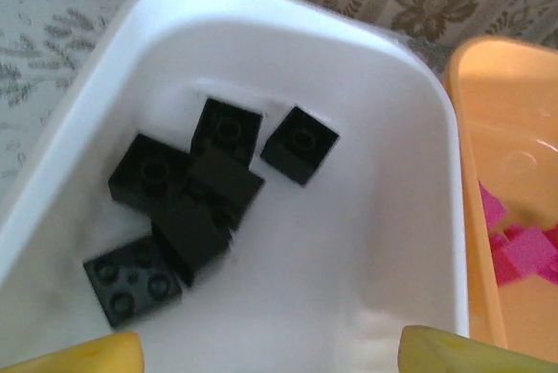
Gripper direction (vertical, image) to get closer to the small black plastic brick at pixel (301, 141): up.
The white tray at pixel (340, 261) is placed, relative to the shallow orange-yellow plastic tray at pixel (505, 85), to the left in this shot.
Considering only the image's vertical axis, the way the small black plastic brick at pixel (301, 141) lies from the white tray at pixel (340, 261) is up.
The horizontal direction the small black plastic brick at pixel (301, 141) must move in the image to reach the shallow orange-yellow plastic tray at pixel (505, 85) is right.
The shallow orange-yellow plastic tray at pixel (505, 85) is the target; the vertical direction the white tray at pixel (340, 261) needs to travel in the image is up.
